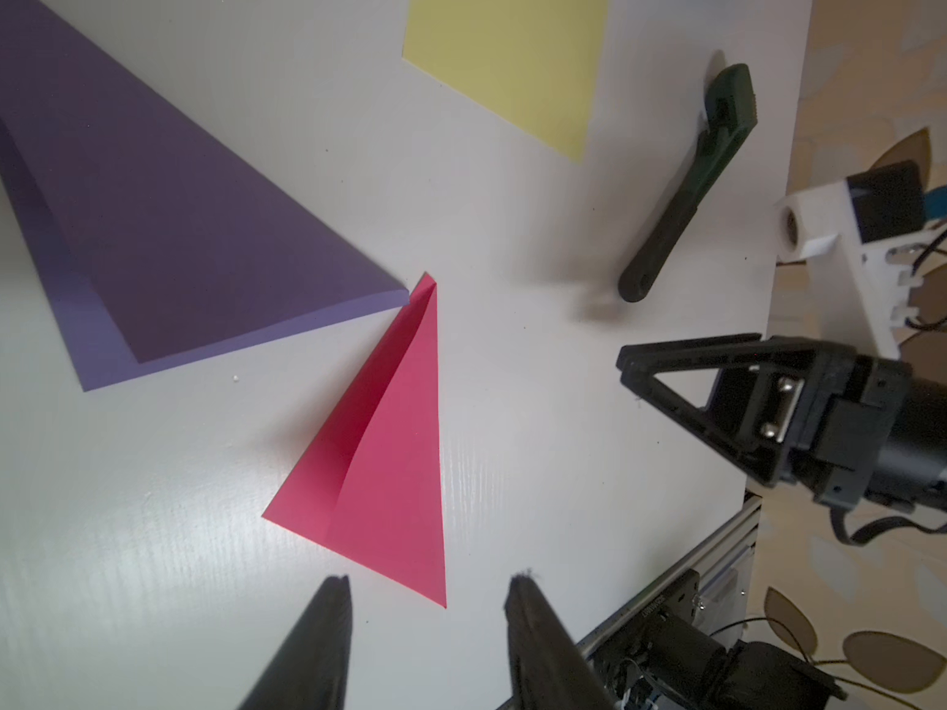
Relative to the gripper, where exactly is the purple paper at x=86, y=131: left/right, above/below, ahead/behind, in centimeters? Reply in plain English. Roughly 11.7cm to the left, 9.2cm up and 9.5cm forward.
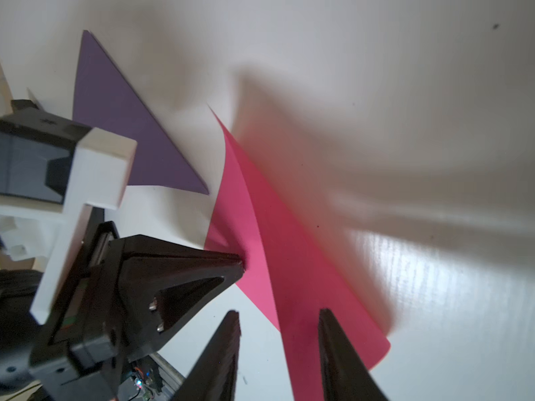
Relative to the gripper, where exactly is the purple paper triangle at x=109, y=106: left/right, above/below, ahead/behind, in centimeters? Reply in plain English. Roughly 16.2cm to the left, 6.4cm up and 16.6cm forward.
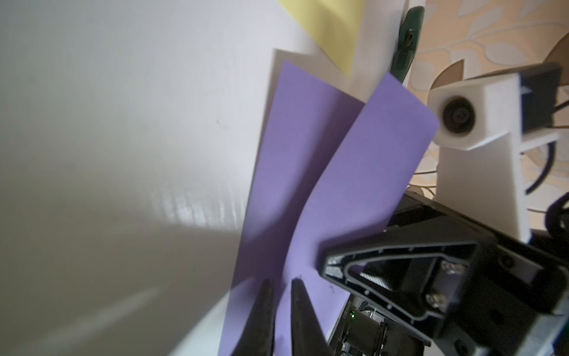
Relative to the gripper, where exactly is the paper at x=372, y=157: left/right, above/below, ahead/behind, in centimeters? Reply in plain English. Roughly 4.4cm to the right, 5.2cm up and 2.9cm forward.
